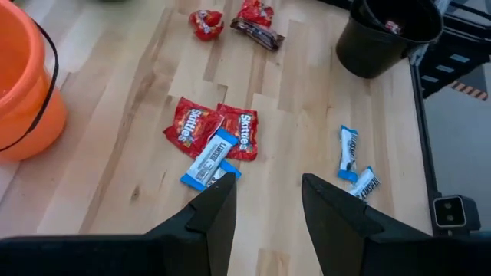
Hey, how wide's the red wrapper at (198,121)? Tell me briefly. Best guess: 0.056m.
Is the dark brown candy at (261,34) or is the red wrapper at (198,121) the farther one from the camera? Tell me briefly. The dark brown candy is farther.
